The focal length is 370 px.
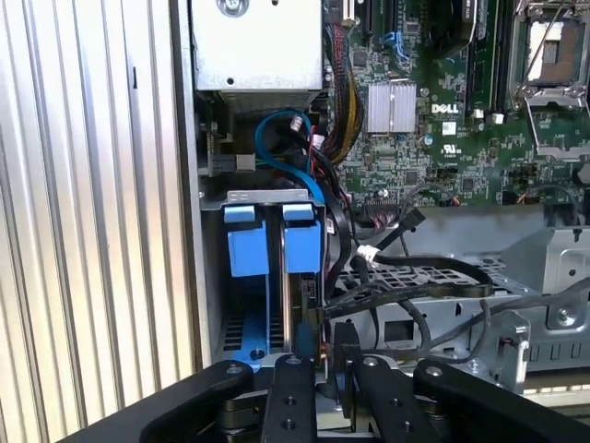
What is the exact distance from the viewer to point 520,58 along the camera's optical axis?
0.334m

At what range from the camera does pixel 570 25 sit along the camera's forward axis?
33.2cm

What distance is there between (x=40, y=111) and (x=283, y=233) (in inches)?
10.70

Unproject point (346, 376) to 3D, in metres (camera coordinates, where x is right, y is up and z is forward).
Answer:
(0.016, -0.048, 0.116)

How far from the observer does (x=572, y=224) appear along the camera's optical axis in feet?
1.240

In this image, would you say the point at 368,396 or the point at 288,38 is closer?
the point at 368,396

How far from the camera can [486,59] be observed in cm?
30.8

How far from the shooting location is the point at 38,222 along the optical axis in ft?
1.109

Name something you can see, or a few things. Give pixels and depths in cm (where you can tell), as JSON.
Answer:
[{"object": "blue wire", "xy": [259, 141]}, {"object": "disk", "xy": [298, 309], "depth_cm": 21.8}, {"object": "drive cage", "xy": [553, 276], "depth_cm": 28.9}]

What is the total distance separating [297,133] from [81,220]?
0.229 meters

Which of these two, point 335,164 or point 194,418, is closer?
point 194,418

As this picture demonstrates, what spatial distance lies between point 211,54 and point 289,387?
0.500 feet

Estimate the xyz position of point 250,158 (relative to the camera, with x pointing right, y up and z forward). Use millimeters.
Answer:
(-31, 45, 247)

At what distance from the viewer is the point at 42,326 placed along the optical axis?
35.5cm

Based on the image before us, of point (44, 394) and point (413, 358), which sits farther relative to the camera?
point (44, 394)

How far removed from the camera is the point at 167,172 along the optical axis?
341mm

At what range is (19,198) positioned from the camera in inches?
13.11

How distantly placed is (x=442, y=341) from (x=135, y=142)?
313mm
